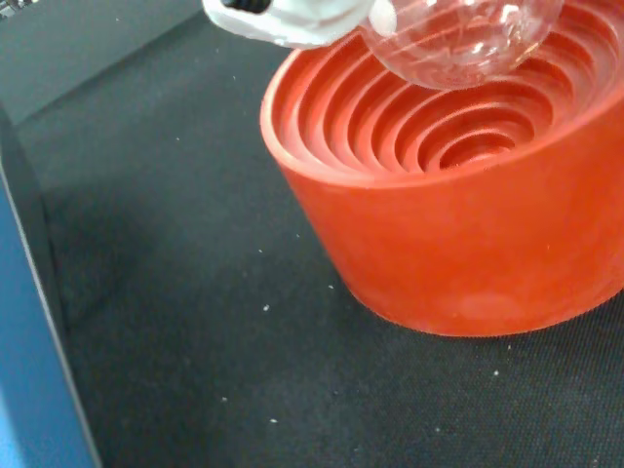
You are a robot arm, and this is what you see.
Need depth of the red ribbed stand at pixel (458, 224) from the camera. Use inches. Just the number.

4.5

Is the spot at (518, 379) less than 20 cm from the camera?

yes

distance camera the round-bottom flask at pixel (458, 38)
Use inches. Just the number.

5.0

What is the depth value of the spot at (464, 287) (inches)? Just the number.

5.0

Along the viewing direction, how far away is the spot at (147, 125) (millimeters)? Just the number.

288

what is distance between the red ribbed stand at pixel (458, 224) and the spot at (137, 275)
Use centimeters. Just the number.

12.8

